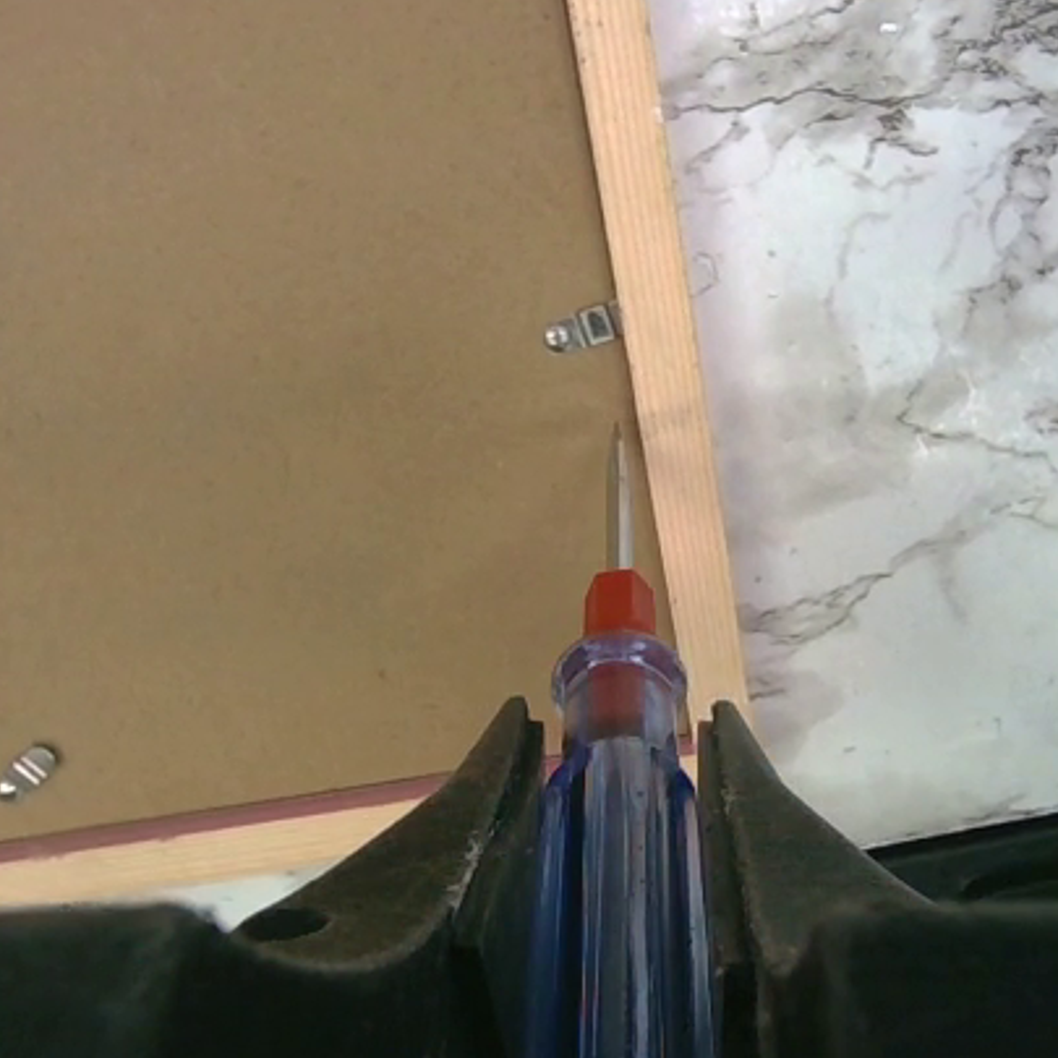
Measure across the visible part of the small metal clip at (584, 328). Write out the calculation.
Real size ≈ 1.7 cm
Opposite edges: (543, 340), (616, 320)
Apparent size = sqrt((616 - 543)^2 + (340 - 320)^2) = 76 px
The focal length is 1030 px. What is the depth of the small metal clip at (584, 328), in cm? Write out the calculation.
Depth = focal length * real size / apparent size = 1030 * 1.7 / 76 = 23.0 cm
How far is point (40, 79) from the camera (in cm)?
20.3
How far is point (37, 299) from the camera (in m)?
0.218
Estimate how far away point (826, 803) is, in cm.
28.6
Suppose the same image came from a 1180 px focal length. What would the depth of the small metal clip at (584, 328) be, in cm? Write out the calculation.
Depth = focal length * real size / apparent size = 1180 * 1.7 / 76 = 26.4 cm
